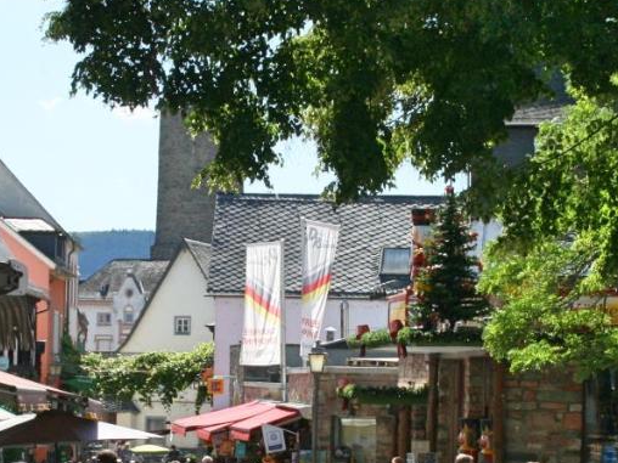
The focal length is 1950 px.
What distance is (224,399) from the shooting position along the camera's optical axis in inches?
2929

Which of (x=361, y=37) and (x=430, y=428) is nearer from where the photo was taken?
(x=361, y=37)

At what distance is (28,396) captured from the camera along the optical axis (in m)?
19.8

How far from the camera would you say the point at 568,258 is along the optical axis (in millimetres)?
25760

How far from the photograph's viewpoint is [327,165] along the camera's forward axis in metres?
19.1

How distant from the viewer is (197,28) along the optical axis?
17.2 metres

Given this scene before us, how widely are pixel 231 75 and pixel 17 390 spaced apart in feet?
11.5

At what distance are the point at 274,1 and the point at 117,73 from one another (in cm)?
166

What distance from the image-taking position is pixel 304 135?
19.1m

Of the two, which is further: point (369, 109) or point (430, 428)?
point (430, 428)

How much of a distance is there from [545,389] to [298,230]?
133 ft

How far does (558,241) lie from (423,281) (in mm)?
5868

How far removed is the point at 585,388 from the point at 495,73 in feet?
45.2

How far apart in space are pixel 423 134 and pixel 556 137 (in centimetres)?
344

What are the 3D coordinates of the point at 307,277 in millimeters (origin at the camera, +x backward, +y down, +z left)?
(-37428, 885, 37)

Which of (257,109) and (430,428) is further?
(430,428)

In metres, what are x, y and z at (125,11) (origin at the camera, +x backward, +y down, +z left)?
(-17.69, -1.99, 1.66)

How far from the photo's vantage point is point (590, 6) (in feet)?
58.0

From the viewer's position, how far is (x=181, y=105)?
18.0m

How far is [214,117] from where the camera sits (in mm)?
18305

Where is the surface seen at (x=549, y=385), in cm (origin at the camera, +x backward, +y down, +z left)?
(-2996, 236, -365)
